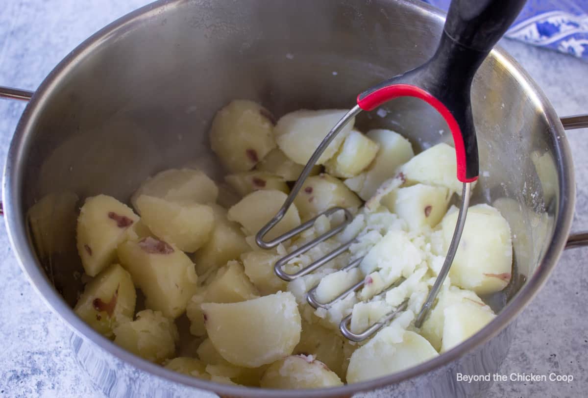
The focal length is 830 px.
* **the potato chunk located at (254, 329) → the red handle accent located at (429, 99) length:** 5.3 inches
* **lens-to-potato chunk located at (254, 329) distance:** 15.6 inches
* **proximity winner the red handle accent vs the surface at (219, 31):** the red handle accent
